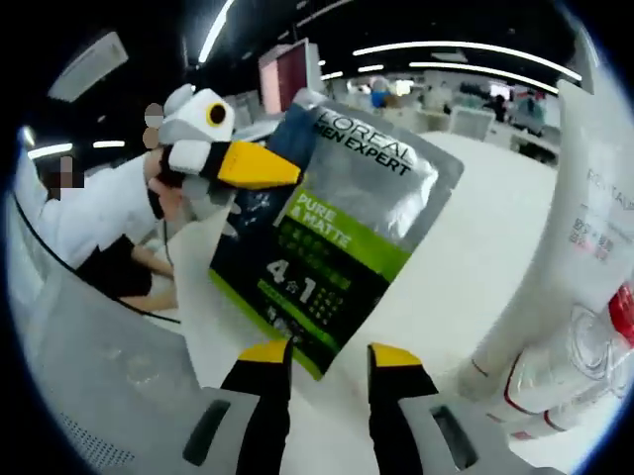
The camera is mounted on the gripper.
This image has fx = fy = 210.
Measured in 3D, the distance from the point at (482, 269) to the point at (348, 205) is 19.3 centimeters.
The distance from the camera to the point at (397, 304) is 18.4 centimeters.
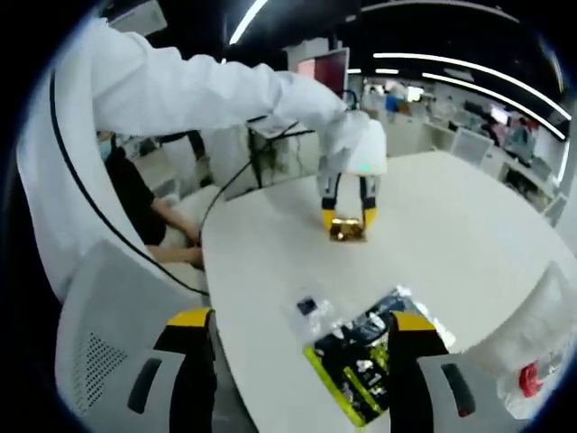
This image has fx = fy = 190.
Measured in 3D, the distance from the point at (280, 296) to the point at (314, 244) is 10.9 centimeters.
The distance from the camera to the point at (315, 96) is 21.5 centimeters.
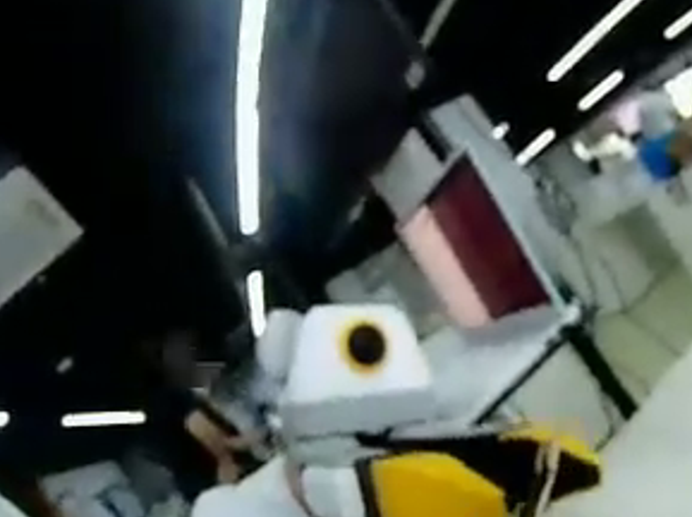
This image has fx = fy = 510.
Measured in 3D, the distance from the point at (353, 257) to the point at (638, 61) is 344.6 centimeters.
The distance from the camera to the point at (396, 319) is 26.1 centimeters.
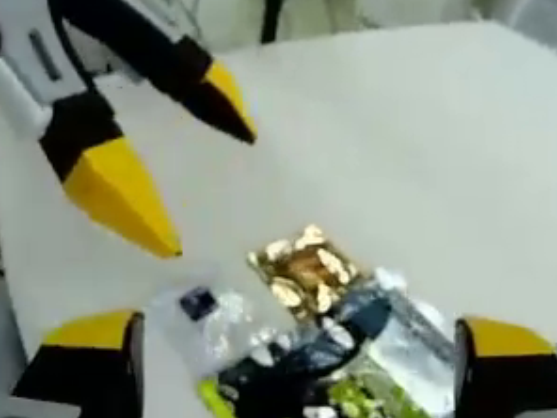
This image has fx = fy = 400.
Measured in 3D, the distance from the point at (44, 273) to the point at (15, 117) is 16.2 centimeters.
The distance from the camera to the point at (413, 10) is 242.6 centimeters.
